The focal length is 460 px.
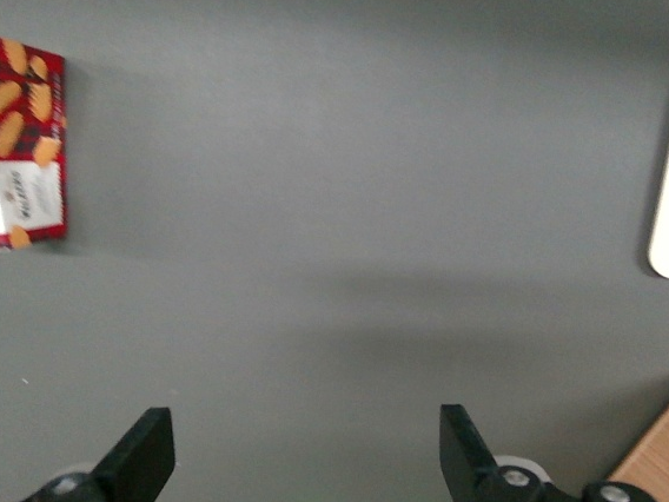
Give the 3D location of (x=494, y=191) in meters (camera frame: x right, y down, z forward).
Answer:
(0.195, -0.073, 0.560)

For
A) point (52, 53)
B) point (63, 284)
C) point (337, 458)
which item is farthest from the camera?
point (337, 458)

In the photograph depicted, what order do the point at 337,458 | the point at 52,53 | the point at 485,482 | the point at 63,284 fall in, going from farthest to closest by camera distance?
the point at 337,458 > the point at 63,284 > the point at 52,53 > the point at 485,482

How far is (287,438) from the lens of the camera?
62.9 cm

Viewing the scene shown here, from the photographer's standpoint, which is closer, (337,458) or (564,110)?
(564,110)

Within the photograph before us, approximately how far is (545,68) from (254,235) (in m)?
0.397

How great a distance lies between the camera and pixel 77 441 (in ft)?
2.081

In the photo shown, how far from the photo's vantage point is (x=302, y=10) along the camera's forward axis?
524mm

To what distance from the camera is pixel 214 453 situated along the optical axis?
0.635 m

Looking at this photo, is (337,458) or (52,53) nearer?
(52,53)

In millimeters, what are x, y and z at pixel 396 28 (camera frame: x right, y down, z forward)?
(71, -253, 526)

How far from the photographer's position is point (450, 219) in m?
0.567

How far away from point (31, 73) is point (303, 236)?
0.343 meters

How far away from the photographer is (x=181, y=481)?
2.117 ft

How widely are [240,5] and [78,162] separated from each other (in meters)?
0.270

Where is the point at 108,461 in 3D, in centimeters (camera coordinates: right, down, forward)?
(-5.7, 5.3, 11.4)

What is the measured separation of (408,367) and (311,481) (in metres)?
0.221

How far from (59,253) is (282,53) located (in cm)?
37.5

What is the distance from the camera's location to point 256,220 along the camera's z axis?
571mm

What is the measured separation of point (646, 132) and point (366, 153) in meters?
0.334

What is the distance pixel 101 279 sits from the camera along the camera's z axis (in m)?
0.588

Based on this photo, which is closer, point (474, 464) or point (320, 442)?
point (474, 464)

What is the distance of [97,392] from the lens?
61.9 centimetres
